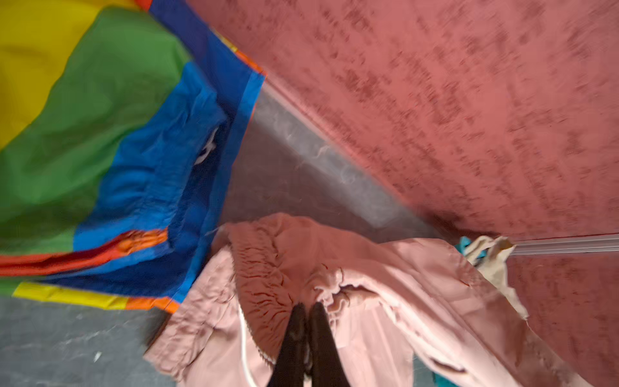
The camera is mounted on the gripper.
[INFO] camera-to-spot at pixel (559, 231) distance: 613 mm
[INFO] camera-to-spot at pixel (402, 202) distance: 611 mm
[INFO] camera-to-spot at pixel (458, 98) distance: 349 mm
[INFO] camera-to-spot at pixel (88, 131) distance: 183 mm
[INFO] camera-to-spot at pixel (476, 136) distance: 401 mm
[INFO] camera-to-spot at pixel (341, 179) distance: 456 mm
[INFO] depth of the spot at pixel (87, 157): 182 mm
